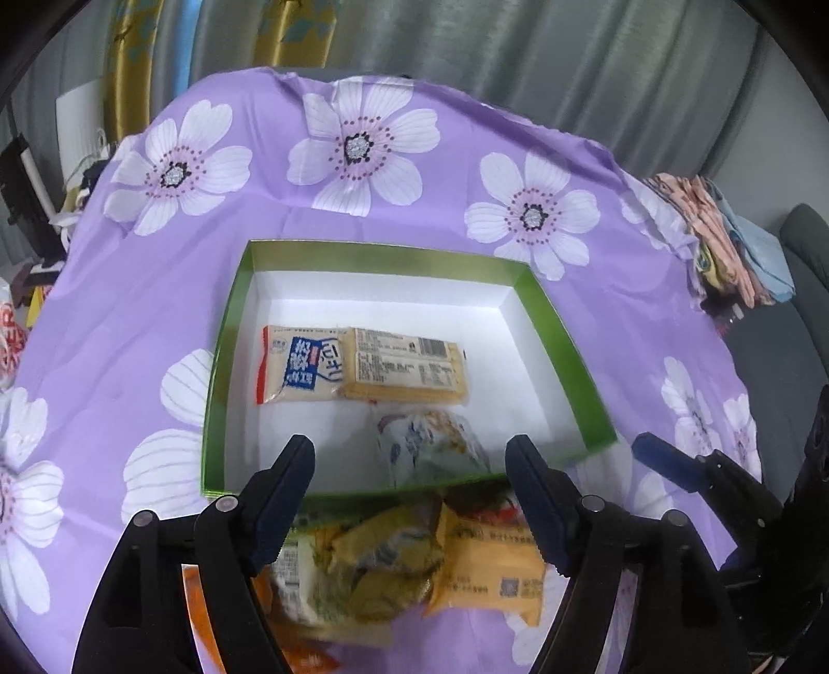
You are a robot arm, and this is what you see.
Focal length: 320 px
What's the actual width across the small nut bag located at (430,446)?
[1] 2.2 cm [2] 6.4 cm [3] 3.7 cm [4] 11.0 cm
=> [2] 6.4 cm
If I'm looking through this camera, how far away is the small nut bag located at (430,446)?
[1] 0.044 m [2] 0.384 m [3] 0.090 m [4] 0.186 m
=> [4] 0.186 m
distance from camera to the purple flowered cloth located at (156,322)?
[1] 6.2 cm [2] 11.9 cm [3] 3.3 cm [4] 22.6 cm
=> [4] 22.6 cm
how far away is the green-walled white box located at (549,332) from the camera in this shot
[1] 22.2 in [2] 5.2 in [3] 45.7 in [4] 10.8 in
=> [4] 10.8 in
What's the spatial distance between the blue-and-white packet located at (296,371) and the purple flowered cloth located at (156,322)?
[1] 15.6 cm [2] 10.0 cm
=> [1] 15.6 cm
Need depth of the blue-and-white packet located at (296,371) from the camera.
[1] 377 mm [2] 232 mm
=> [2] 232 mm
